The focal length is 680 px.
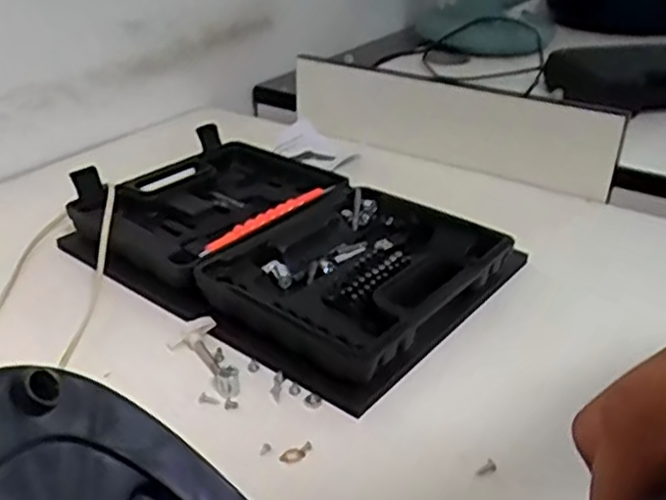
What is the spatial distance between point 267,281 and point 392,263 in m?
0.098

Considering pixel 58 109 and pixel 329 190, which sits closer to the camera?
pixel 329 190

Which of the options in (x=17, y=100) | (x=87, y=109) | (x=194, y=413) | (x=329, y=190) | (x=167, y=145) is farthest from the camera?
(x=167, y=145)

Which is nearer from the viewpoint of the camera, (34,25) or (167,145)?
(34,25)

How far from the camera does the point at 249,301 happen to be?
475 millimetres

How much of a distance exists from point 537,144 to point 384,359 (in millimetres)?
380

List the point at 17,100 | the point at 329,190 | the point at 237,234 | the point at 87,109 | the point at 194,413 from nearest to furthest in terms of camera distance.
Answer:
the point at 194,413 < the point at 237,234 < the point at 329,190 < the point at 17,100 < the point at 87,109

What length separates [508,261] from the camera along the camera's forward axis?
1.857ft

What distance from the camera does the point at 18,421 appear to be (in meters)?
0.181

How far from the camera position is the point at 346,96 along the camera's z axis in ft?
2.838

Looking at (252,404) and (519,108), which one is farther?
(519,108)

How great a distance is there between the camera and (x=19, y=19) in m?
0.696

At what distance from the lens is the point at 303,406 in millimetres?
440

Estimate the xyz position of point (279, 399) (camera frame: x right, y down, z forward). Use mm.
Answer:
(-35, 98, 445)

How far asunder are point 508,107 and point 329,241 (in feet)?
0.887

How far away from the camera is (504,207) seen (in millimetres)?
825

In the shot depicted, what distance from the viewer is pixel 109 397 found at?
8.35 inches

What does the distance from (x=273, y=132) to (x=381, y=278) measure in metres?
0.450

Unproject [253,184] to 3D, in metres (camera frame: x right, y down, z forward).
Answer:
(-0.081, -0.066, 0.683)

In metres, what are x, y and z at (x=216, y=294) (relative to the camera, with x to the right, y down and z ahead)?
(-0.086, 0.033, 0.499)

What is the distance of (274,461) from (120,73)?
59.0 cm

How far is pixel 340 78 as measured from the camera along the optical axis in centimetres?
85.6

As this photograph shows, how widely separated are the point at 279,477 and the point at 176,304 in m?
0.183
